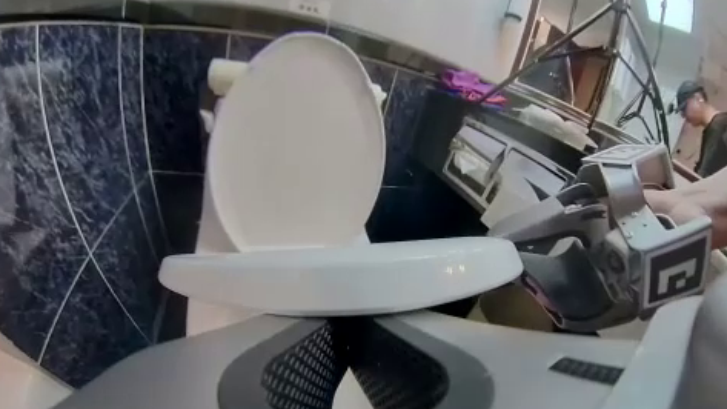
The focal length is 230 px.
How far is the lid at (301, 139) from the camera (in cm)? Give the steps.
Real size ≈ 33.8 cm
Edges: (211, 143), (383, 136)
Apparent size = √((383 − 211)² + (143 − 136)²) = 172 px
Depth = focal length × real size / apparent size = 230 × 33.8 / 172 = 45.2 cm
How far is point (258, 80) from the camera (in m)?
0.383
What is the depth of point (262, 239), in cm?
47.2
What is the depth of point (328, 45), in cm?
39.9
